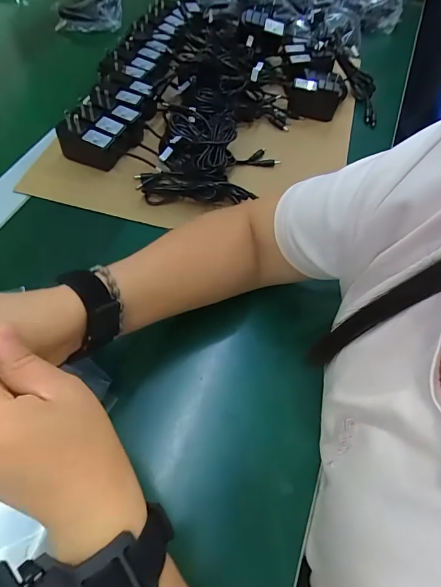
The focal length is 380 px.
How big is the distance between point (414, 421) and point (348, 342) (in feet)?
0.214

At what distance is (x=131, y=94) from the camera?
510 mm

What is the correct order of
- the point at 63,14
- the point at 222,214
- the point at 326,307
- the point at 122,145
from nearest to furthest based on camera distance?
the point at 222,214 < the point at 326,307 < the point at 122,145 < the point at 63,14

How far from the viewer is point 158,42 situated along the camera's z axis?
1.926ft

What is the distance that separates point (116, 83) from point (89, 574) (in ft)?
1.857

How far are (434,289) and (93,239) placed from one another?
0.384 metres

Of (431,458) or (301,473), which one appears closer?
(431,458)

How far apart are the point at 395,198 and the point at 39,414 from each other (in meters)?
0.229

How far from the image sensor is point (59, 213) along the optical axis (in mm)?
461

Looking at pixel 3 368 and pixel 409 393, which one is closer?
pixel 3 368

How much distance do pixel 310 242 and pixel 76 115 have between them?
1.131 ft

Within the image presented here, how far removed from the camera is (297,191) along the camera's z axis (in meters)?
0.310

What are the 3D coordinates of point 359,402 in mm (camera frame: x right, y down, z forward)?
(92, 72, 250)

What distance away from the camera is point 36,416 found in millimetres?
174

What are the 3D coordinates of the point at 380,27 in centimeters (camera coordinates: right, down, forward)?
(31.5, -52.5, 74.6)

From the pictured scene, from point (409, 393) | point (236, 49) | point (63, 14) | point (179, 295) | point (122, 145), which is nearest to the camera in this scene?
point (409, 393)

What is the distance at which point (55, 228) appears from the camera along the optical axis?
47.0 cm

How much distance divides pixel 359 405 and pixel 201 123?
414 mm

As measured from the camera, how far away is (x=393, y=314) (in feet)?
0.757

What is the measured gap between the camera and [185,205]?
0.461 m

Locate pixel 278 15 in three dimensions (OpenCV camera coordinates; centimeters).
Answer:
(10.0, -47.5, 64.6)

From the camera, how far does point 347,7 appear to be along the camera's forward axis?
0.725 metres
